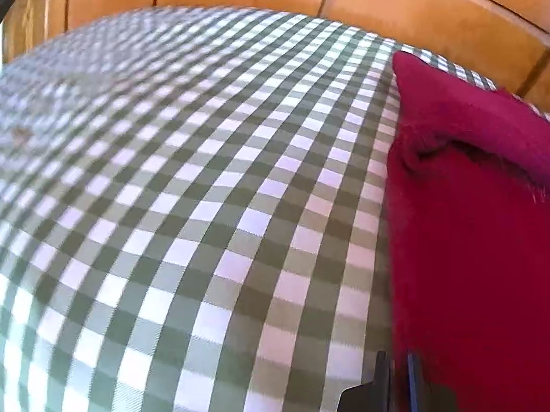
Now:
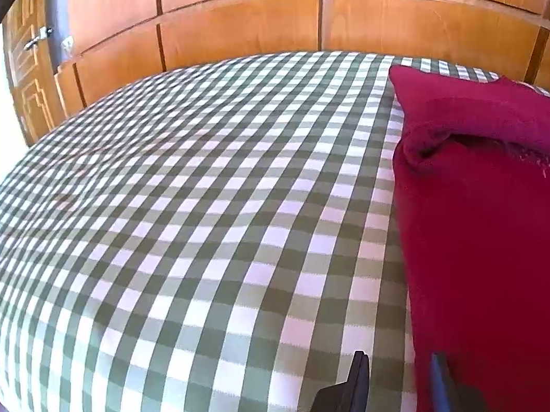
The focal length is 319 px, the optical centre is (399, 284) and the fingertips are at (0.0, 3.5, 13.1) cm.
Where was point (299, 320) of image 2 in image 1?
[279, 329]
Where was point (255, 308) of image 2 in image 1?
[227, 309]
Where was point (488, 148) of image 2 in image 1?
[483, 162]
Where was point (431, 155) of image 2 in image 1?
[429, 158]
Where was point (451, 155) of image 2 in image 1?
[448, 162]
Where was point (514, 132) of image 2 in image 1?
[511, 151]
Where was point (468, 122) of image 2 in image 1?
[470, 131]
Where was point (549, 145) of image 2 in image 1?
[542, 171]
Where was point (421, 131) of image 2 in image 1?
[424, 131]
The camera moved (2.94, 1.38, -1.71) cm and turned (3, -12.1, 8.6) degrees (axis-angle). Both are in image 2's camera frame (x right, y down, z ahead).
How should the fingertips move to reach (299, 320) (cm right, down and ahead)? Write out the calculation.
Same point in image 1: (279, 329)
Lens distortion: small
Corrected for the turn = (279, 329) rotated by (-3, 12.1, -8.6) degrees = (359, 355)
Parallax in x = 359 − 299 = 60 px
Pixels from centre = 359 − 399 = -40 px
Depth = (focal length × move right − pixels from centre × move ahead) / parallax = (319 × 2.94 − (-40) × (-1.71)) / 60 = (937.86 − 68.4) / 60 = 869.46 / 60 = 14.5 cm
Right of the camera ≈ -4.7 cm
Down from the camera ≈ 1.7 cm
From the fingertips = (right, down, depth) − fingertips = (-4.7, 1.7, 14.5) − (0.0, 3.5, 13.1) = (-4.7, -1.8, 1.4) cm
Between the fingers? no
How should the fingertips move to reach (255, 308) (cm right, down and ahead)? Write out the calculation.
Same point in image 1: (227, 309)
Lens distortion: large, but it has little effect on this depth
Corrected for the turn = (227, 309) rotated by (-3, 12.1, -8.6) degrees = (311, 342)
Parallax in x = 311 − 255 = 56 px
Pixels from centre = 311 − 399 = -88 px
Depth = (focal length × move right − pixels from centre × move ahead) / parallax = (319 × 2.94 − (-88) × (-1.71)) / 56 = (937.86 − 150.48) / 56 = 787.38 / 56 = 14.1 cm
Right of the camera ≈ -6.9 cm
Down from the camera ≈ 1.1 cm
From the fingertips = (right, down, depth) − fingertips = (-6.9, 1.1, 14.1) − (0.0, 3.5, 13.1) = (-6.9, -2.4, 1.0) cm
Between the fingers? no
